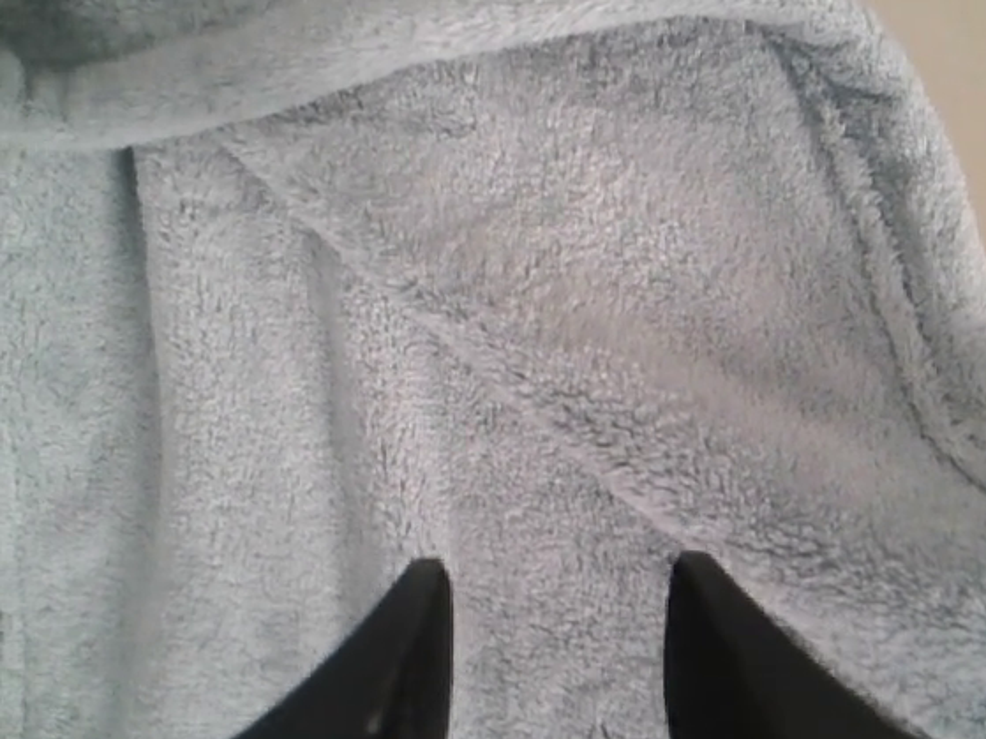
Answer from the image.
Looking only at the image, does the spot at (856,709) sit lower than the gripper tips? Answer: Yes.
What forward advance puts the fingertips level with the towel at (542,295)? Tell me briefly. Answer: 89 mm or so.
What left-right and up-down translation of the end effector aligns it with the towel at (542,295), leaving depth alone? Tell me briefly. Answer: 3 mm to the left and 23 mm up should do it.
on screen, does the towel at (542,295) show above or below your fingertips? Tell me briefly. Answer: In the camera image, the towel at (542,295) is above the fingertips.
